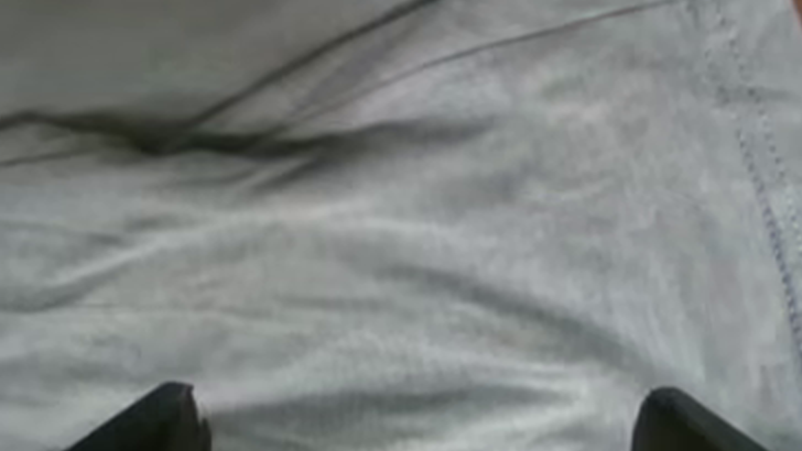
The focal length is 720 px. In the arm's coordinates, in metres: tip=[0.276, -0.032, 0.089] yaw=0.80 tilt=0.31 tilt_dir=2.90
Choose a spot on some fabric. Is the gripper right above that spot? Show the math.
Fabric: at (298, 60)
Where the gripper would land: (477, 231)
Offset right in the picture: about -0.048 m
Offset up in the picture: about 0.045 m
Picture right, in the arm's axes = (cos(yaw), sin(yaw)) = (cos(0.80), sin(0.80)) = (0.697, 0.717)
Picture up, in the arm's axes = (-sin(yaw), cos(yaw)) = (-0.717, 0.697)
Move = offset right * picture right + offset up * picture up = -0.048 * (0.697, 0.717) + 0.045 * (-0.717, 0.697) = (-0.066, -0.003) m
Target = tip + move = (0.276, -0.032) + (-0.066, -0.003) = (0.210, -0.035) m
Distance to move = sqrt((-0.066)^2 + (-0.003)^2) = 0.066 m
Lined up (within 0.02 m)? 0.066 >= 0.02, so no
